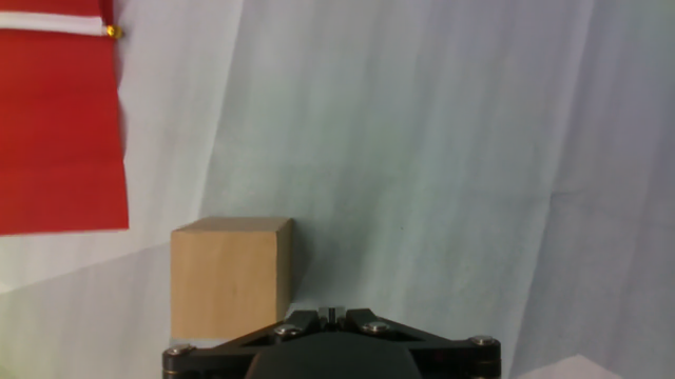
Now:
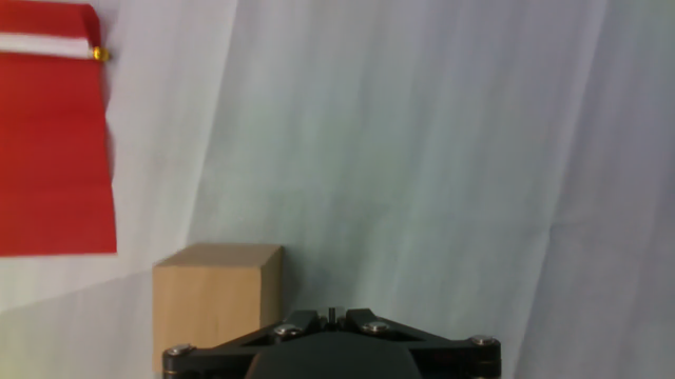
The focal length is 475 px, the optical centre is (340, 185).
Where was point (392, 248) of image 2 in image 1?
[399, 220]
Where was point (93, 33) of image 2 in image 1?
[106, 10]
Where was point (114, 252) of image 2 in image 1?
[126, 227]
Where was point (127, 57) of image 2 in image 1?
[139, 33]
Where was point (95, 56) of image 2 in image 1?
[109, 33]
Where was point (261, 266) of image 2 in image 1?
[276, 231]
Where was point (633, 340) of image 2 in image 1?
[630, 305]
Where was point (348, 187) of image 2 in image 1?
[356, 161]
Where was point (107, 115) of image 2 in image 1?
[119, 91]
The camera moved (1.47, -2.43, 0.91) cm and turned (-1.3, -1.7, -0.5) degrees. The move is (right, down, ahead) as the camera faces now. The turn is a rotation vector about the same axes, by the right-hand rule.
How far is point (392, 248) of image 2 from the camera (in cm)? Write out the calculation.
Match in image 1: (399, 220)
Lens distortion: small
Corrected for the turn = (399, 220) rotated by (1.3, 1.7, 0.5) degrees = (413, 210)
Parallax in y = 210 - 248 = -38 px
Pixels from centre = 210 - 185 = 25 px
Depth = (focal length * move down - pixels from centre * move ahead) / parallax = (475 * (-2.43) - 25 * 0.91) / (-38) = (-1154.25 - 22.75) / (-38) = -1177 / (-38) = 31.0 cm
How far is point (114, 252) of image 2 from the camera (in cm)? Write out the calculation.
Match in image 1: (126, 227)
Lens distortion: small
Corrected for the turn = (126, 227) rotated by (1.3, 1.7, 0.5) degrees = (143, 214)
Parallax in y = 214 - 252 = -38 px
Pixels from centre = 214 - 185 = 29 px
Depth = (focal length * move down - pixels from centre * move ahead) / parallax = (475 * (-2.43) - 29 * 0.91) / (-38) = (-1154.25 - 26.39) / (-38) = -1180.64 / (-38) = 31.1 cm
